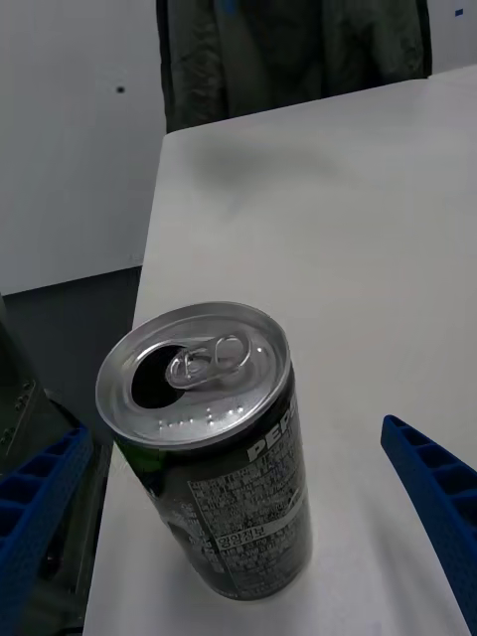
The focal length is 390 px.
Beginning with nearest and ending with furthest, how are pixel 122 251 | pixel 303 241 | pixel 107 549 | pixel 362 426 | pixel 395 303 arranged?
pixel 107 549 → pixel 362 426 → pixel 395 303 → pixel 303 241 → pixel 122 251

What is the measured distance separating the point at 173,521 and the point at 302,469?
1.60 inches

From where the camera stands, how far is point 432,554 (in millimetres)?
146

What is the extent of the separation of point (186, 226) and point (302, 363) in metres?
0.236

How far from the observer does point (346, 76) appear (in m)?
0.918

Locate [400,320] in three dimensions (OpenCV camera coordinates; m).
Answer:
(0.109, 0.000, 0.254)

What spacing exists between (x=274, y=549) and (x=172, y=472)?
0.056 m

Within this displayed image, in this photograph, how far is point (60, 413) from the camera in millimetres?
381

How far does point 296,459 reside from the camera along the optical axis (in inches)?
4.32

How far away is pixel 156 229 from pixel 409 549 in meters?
0.357

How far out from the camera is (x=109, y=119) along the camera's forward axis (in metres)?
1.523

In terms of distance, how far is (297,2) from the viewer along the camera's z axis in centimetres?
85.9

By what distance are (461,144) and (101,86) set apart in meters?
1.415

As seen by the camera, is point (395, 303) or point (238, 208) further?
point (238, 208)

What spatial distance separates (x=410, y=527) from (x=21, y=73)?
1819 mm

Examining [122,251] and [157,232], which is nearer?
[157,232]

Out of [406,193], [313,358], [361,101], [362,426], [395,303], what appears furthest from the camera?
[361,101]

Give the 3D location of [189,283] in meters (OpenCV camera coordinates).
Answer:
(-0.037, -0.030, 0.319)

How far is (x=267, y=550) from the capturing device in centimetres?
12.1

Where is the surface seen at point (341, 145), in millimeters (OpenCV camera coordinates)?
(158, -259, 574)

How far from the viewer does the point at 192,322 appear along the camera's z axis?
11.5 cm

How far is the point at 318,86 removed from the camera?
0.960 meters

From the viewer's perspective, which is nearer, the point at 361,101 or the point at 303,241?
the point at 303,241
